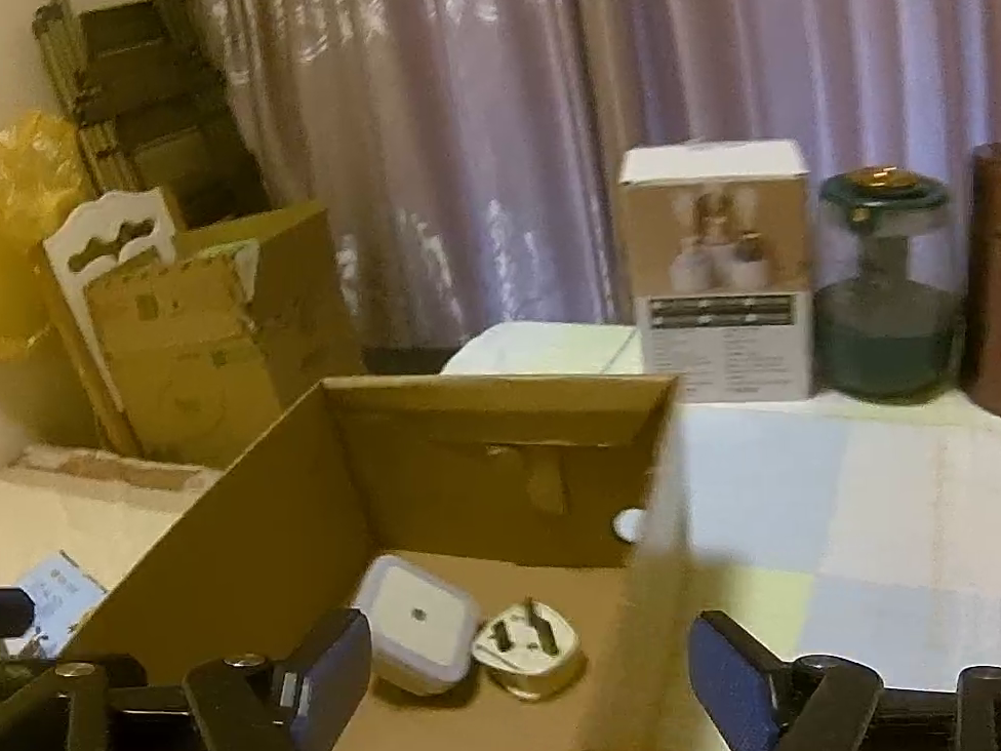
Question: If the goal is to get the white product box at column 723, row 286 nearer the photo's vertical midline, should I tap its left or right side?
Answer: right

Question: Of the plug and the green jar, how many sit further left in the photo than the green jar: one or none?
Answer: one

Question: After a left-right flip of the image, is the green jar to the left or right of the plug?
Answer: left

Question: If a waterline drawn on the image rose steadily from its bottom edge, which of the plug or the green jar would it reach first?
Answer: the plug

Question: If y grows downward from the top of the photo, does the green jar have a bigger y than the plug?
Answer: no

